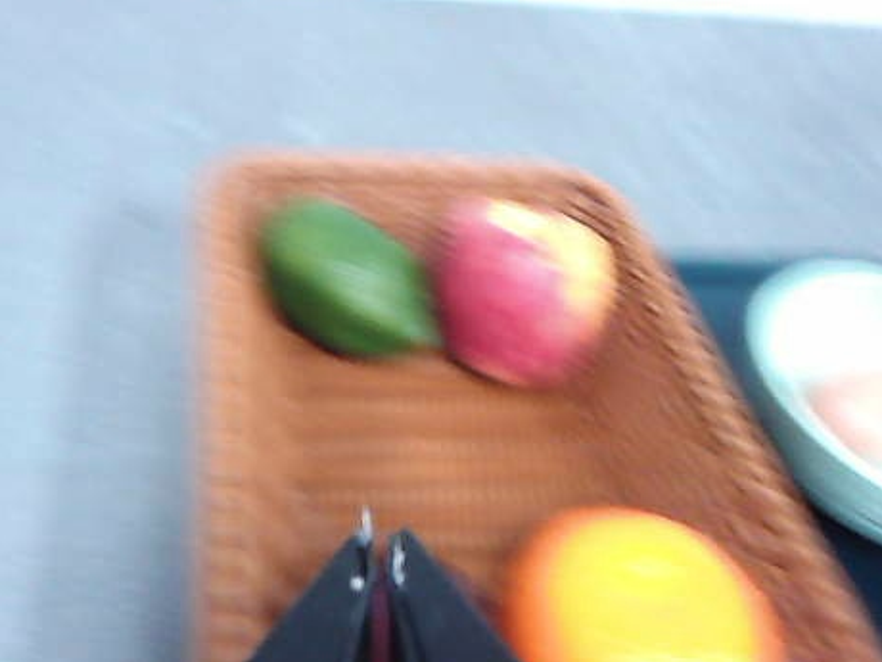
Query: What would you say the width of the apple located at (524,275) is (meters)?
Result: about 0.076 m
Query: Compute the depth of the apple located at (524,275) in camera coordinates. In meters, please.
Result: about 0.345 m
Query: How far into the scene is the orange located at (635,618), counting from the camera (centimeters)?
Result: about 25.4 cm
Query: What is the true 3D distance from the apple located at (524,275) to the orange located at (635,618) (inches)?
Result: about 5.6 in
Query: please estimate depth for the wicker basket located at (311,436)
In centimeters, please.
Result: about 35.9 cm
